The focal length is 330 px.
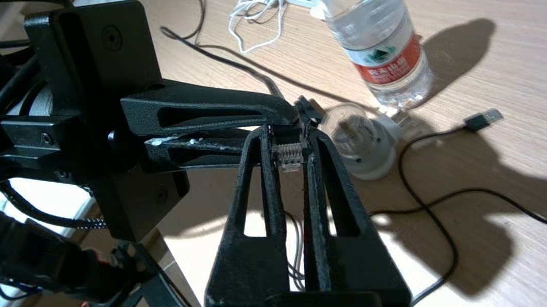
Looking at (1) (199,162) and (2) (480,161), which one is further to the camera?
(2) (480,161)

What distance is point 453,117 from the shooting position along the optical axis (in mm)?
339

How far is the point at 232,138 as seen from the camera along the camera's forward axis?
146 millimetres

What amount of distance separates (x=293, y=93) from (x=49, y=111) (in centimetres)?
36.0

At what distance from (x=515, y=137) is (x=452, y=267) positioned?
0.129 meters

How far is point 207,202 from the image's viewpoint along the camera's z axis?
48.8cm

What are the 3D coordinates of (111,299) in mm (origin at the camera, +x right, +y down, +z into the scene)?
(-312, 281, 617)

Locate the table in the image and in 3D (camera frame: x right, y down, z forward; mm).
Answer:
[491, 55], at (223, -100, 341)

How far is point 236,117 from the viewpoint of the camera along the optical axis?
13.6 cm

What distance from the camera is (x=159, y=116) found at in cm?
14.3

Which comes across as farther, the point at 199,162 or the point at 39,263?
the point at 39,263

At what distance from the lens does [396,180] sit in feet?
1.136

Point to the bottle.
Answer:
[375, 40]

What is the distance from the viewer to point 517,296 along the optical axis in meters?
0.260

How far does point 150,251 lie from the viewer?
26.38 inches

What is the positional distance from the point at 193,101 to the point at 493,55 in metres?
0.338

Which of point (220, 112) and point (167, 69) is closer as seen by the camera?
point (220, 112)

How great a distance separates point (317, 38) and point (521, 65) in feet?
0.847

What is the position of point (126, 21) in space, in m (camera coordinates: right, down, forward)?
(-0.069, -0.063, 0.150)
